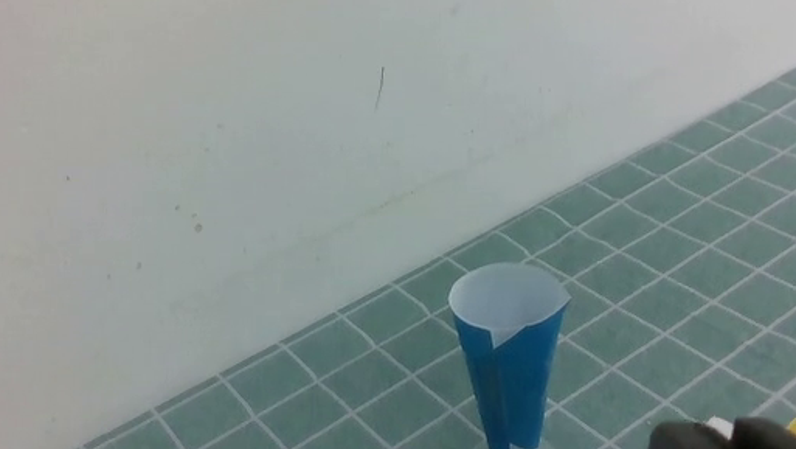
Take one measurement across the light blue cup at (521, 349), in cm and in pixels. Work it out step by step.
Real size ≈ 9.8 cm
Edges: (499, 264), (543, 429)
Size in pixels = sqrt((543 - 499)^2 + (429 - 264)^2) = 171 px
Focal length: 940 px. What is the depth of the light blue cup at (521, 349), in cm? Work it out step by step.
Distance from the camera = focal length * real size / size in pixels = 940 * 9.8 / 171 = 53.9 cm
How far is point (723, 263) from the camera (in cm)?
70.3
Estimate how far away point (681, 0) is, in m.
0.810
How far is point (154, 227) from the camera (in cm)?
59.0
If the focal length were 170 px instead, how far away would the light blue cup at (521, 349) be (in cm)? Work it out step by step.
Distance from the camera = focal length * real size / size in pixels = 170 * 9.8 / 171 = 9.7 cm
